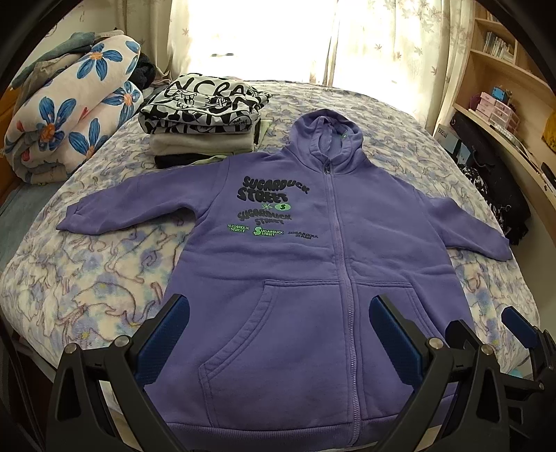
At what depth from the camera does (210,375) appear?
0.603ft

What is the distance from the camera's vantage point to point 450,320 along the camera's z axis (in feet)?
0.781

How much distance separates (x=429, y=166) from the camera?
588 mm

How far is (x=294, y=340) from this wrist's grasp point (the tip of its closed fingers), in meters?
0.127

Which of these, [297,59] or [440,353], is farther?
[297,59]

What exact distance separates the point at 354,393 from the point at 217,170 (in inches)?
18.20

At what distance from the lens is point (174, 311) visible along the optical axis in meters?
0.092

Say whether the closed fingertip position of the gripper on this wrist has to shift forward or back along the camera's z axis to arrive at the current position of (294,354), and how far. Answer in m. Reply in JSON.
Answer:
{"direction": "forward", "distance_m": 0.081}

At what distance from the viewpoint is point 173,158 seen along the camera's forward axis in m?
0.475

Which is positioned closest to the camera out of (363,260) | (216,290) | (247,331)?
(247,331)

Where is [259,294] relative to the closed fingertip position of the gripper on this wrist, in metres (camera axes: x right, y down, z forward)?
(-0.022, 0.040, 0.136)

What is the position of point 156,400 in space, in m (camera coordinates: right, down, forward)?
(-0.131, 0.179, 0.154)

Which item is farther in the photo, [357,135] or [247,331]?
[357,135]

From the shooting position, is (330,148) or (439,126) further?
(439,126)

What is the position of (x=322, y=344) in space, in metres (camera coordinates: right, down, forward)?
(0.053, 0.125, 0.221)

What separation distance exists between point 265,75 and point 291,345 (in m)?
1.504

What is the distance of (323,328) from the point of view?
9.27 inches

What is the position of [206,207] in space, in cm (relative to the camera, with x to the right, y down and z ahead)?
(-12.0, -4.9, 35.0)

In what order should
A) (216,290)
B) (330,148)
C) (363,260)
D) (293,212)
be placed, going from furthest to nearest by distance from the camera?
(330,148) > (293,212) > (363,260) > (216,290)

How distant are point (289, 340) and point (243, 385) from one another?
0.074 m

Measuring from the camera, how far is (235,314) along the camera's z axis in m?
0.244

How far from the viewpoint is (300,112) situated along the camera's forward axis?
2.332ft

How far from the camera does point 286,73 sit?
1.112 metres

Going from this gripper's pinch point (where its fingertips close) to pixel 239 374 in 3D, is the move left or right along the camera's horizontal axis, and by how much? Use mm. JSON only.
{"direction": "left", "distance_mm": 38}

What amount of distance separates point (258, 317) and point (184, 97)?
52.9 cm

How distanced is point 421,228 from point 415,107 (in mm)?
1212

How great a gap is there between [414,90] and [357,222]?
1300 mm
